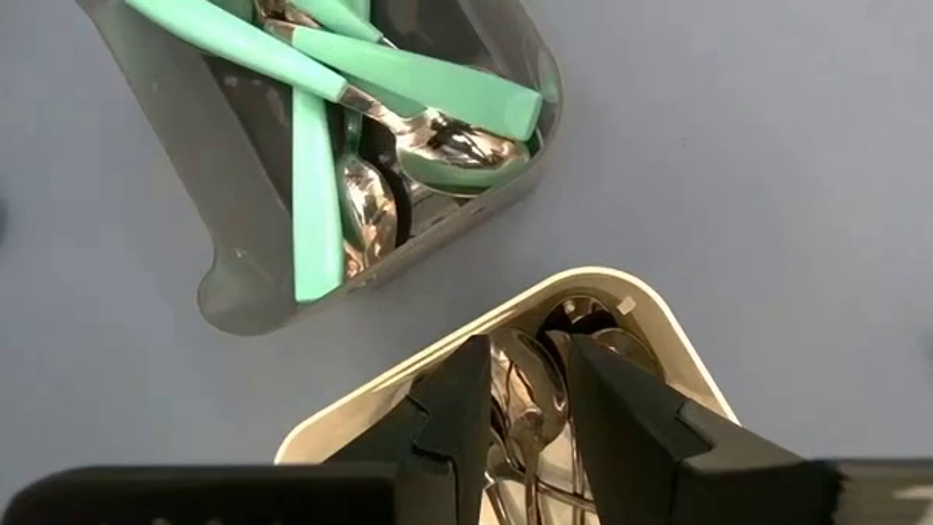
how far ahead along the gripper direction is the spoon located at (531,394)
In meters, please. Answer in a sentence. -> In the gripper's forward direction, the gap from the tips to the spoon located at (531,394) measures 0.069 m.
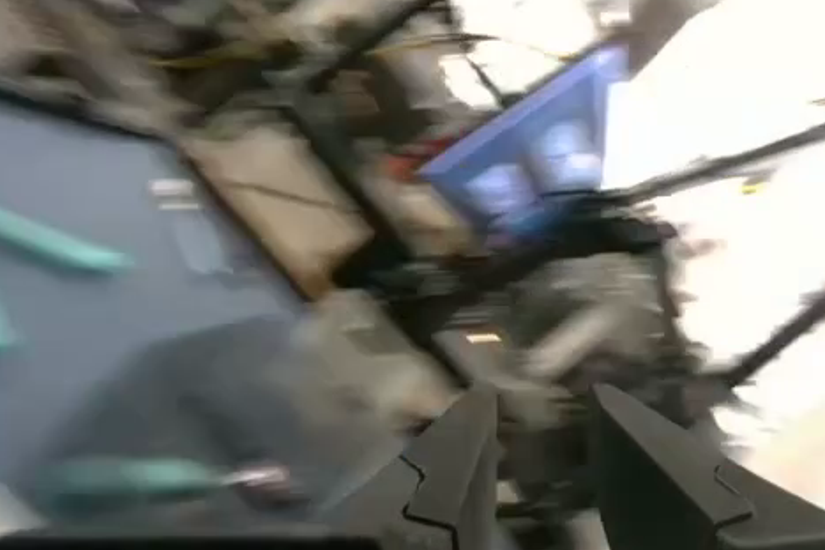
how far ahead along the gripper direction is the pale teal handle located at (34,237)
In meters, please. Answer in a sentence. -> In the gripper's forward direction, the gap from the tips to the pale teal handle located at (34,237) measures 0.279 m.
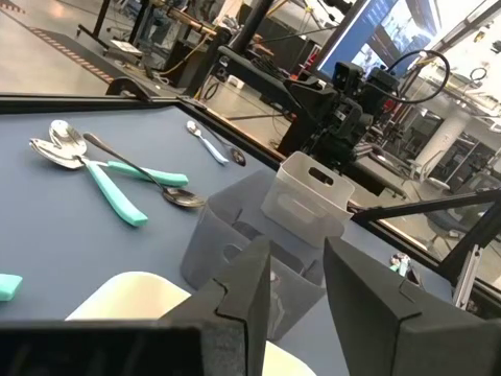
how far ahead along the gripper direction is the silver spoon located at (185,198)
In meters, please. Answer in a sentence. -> In the gripper's forward direction, the gap from the tips to the silver spoon located at (185,198) measures 0.327 m.
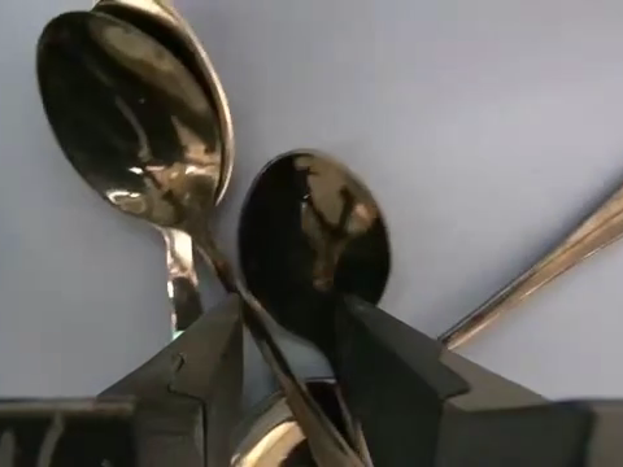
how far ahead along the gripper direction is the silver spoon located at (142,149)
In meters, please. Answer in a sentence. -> In the gripper's forward direction, the gap from the tips to the silver spoon located at (142,149) measures 0.013 m.
